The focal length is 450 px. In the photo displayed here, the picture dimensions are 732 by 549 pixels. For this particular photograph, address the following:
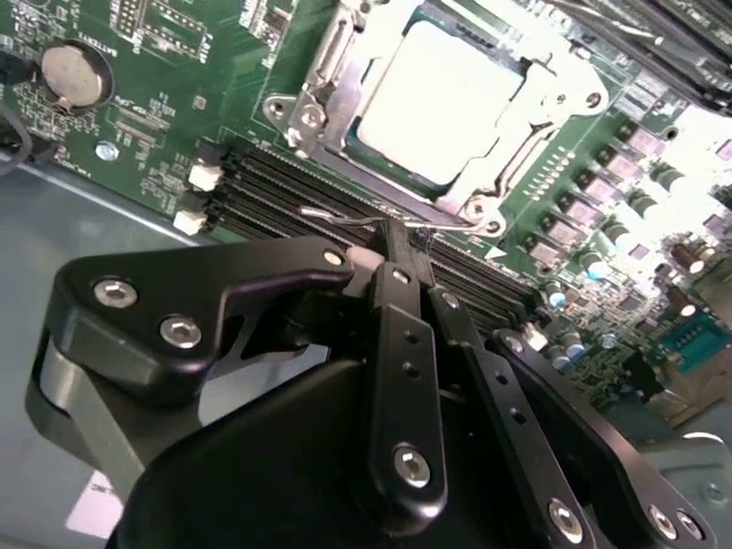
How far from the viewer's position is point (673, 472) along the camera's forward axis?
0.559ft

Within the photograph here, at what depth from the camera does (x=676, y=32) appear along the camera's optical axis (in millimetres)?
139

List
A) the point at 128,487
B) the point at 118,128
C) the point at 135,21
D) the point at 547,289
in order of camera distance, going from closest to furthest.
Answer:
the point at 128,487, the point at 135,21, the point at 118,128, the point at 547,289

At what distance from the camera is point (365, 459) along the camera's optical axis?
63mm

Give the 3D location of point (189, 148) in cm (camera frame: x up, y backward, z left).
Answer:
(4.7, -17.1, 6.7)

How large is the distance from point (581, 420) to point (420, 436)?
0.159 ft

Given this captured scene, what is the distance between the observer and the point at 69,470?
264mm

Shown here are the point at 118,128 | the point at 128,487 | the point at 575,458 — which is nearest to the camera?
the point at 128,487

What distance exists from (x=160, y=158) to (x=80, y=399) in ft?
0.42

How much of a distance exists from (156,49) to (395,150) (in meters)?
0.09

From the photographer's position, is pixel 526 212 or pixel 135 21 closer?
pixel 135 21

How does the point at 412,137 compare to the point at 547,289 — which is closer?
the point at 412,137

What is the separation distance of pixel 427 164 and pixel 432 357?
9.0 centimetres

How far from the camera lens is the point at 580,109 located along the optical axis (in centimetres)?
15.3

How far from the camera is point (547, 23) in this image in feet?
0.46

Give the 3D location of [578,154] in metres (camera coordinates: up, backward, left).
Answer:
(0.043, -0.164, -0.078)

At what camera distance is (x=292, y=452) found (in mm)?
66

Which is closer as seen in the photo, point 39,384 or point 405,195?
point 39,384

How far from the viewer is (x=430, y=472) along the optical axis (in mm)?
64

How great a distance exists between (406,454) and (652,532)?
0.05m

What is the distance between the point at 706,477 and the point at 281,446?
0.18 metres

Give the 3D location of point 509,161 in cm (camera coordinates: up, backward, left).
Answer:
(4.0, -16.2, -5.2)

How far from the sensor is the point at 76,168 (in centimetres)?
17.8
